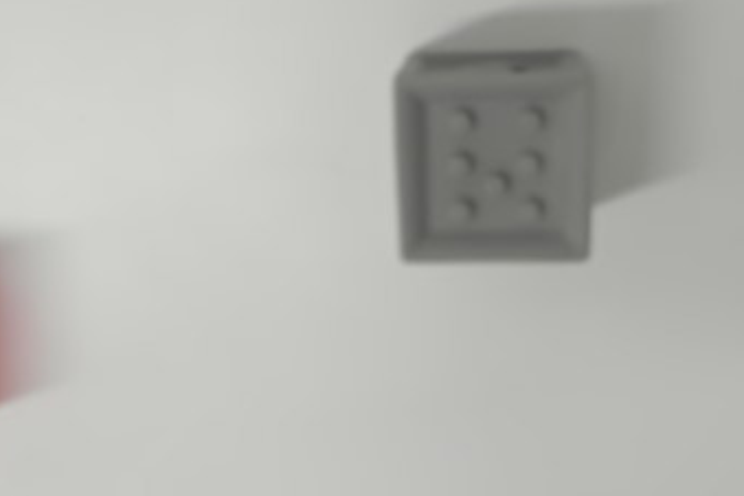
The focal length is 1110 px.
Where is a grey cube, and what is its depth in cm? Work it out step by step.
Position in the image: (494, 124)
Edge pixels: (398, 155), (589, 155)
Size in the image = 589 − 398 = 191 px
Actual size ≈ 5.3 cm
Distance from the camera = focal length × actual size ÷ size in the image = 1110 × 5.3 ÷ 191 = 30.8 cm
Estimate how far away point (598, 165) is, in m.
0.362
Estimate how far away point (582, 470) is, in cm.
39.2
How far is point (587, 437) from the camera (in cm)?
38.9
